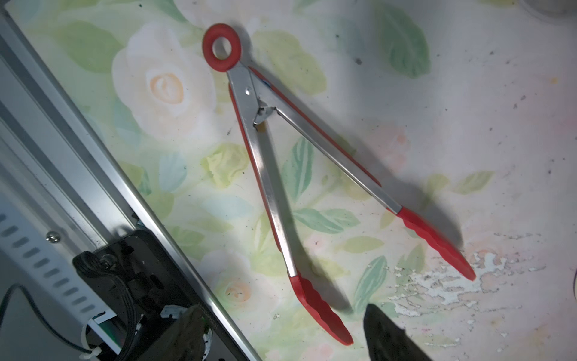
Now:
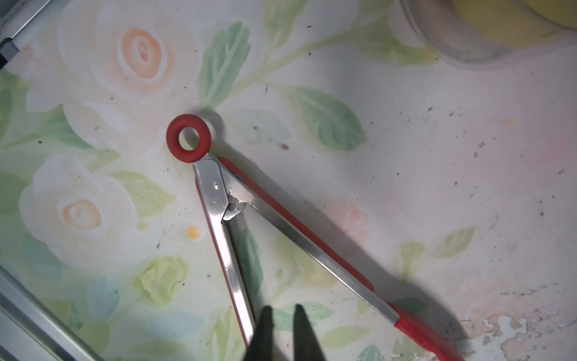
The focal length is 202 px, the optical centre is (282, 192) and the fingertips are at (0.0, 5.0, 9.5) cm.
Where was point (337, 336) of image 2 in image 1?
[356, 243]
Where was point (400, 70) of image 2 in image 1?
[479, 8]
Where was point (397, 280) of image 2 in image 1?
[418, 205]
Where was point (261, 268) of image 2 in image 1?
[311, 172]
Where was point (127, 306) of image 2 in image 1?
[192, 183]
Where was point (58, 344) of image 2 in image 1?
[129, 204]
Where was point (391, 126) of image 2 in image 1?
[453, 62]
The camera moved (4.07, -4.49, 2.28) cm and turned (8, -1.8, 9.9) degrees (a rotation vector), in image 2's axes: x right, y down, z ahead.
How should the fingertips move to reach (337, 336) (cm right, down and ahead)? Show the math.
Match in image 1: (356, 243)
Lens distortion: small
With the camera's turn undone = (356, 243) rotated by (-8, 1.8, -9.9) degrees = (377, 260)
Disparity in y = 260 - 336 = -76 px
Pixels from centre = 260 - 192 = 68 px
Depth = (focal length × move down - pixels from centre × move ahead) / disparity = (202 × (-4.49) - 68 × 2.28) / (-76) = (-906.98 - 155.04) / (-76) = -1062.02 / (-76) = 14.0 cm
Right of the camera ≈ 3.8 cm
Down from the camera ≈ 9.3 cm
Offset = (right, down, depth) - fingertips = (3.8, 9.3, 14.0) - (0.0, 5.0, 9.5) = (3.8, 4.3, 4.5) cm
If I closed now, would that point be between the fingertips? no
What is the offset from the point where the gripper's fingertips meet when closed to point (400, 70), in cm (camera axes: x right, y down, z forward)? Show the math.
Match in image 1: (479, 8)
Lens distortion: small
With the camera's turn undone = (479, 8) rotated by (-8, 1.8, -9.9) degrees = (438, 23)
Disparity in y = 23 - 70 = -47 px
Pixels from centre = 23 - 192 = -169 px
Depth = (focal length × move down - pixels from centre × move ahead) / disparity = (202 × (-4.49) - (-169) × 2.28) / (-47) = (-906.98 - (-385.32)) / (-47) = -521.66 / (-47) = 11.1 cm
Right of the camera ≈ 6.5 cm
Down from the camera ≈ -6.3 cm
Offset = (right, down, depth) - fingertips = (6.5, -6.3, 11.1) - (0.0, 5.0, 9.5) = (6.5, -11.3, 1.6) cm
If I closed now, would that point be between the fingertips? no
